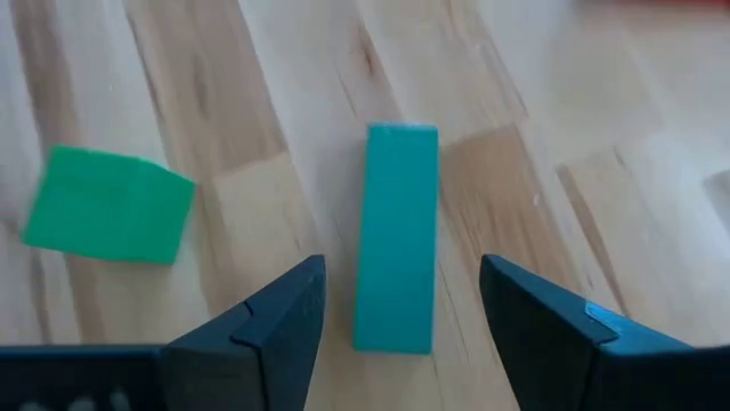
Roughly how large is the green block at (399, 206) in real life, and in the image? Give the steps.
Actual size: about 7.3 cm
Endpoints: (392, 352), (403, 124)
Size in the image = sqrt((403 - 392)^2 + (352 - 124)^2) = 228 px
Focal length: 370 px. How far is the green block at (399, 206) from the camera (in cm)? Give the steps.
Distance = focal length * actual size / size in the image = 370 * 7.3 / 228 = 11.8 cm
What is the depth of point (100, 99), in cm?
14.2
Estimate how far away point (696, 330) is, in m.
0.124
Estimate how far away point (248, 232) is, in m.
0.132
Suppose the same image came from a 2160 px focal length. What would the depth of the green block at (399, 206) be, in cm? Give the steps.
Distance = focal length * actual size / size in the image = 2160 * 7.3 / 228 = 69.2 cm
